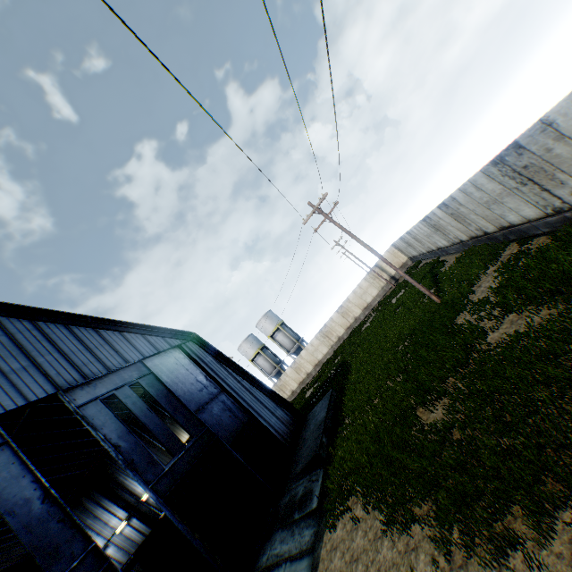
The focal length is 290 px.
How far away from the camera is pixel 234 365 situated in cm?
2252

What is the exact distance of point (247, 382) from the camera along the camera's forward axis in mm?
21969

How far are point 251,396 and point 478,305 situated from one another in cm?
1559

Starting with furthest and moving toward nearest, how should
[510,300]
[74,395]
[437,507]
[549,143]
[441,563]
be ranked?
[74,395], [510,300], [549,143], [437,507], [441,563]

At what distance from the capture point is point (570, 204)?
9195 millimetres

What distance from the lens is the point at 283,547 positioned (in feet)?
35.3

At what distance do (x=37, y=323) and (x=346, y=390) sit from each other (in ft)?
61.0

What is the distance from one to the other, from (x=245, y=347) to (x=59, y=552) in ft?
141

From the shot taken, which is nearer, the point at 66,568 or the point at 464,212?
the point at 66,568

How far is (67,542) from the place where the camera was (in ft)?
28.0

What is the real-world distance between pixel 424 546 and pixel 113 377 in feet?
46.8

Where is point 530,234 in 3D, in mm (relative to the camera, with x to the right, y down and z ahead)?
(10550, -2218, 12344)

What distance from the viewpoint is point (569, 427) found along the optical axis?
16.3ft

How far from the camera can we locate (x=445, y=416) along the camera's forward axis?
843 cm

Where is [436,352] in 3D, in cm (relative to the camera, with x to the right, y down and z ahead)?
(623, 276, 1184)

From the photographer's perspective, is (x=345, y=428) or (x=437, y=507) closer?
(x=437, y=507)

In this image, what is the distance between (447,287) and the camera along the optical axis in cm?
1641

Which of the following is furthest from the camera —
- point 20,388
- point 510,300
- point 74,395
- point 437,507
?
point 74,395

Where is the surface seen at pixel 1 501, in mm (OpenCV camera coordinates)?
(-8289, 6285, 8328)

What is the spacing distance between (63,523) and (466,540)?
1108 centimetres

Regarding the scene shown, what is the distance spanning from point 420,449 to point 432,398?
199 centimetres

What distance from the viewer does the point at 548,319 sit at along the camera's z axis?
7.46 metres

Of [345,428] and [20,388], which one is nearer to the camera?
[20,388]
